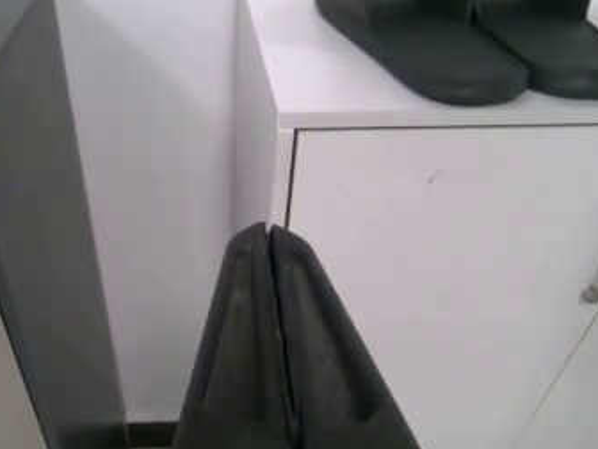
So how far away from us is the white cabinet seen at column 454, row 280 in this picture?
about 46.0 centimeters
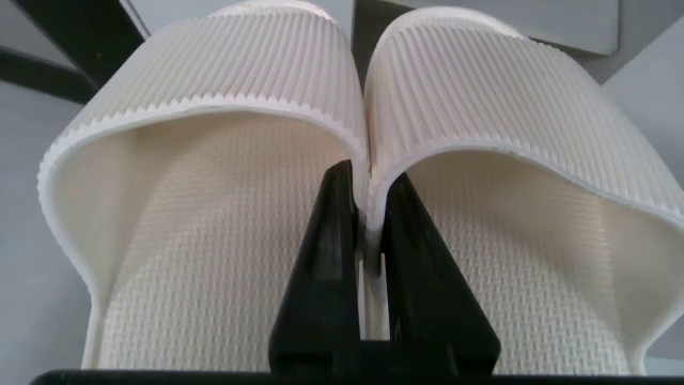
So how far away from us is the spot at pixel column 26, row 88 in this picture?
about 58.3 centimeters
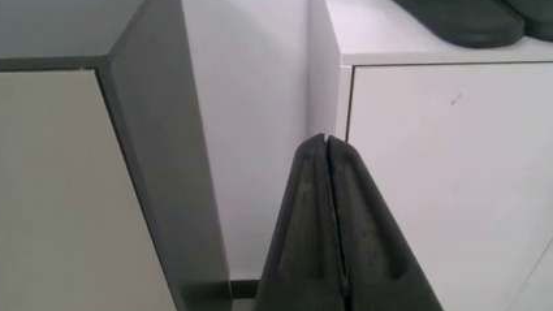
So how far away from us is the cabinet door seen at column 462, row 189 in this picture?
about 44.3 centimeters
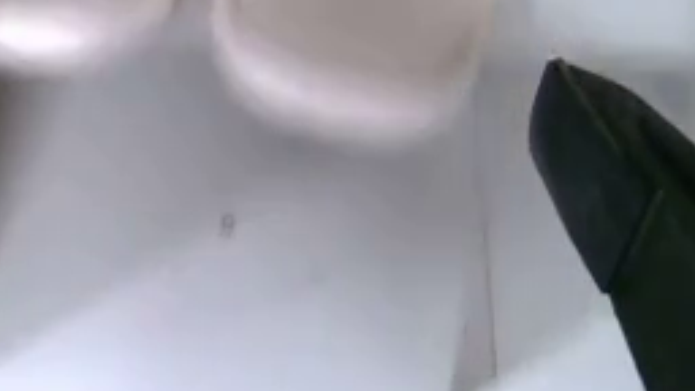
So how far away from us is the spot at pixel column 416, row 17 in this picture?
about 24.8 centimeters
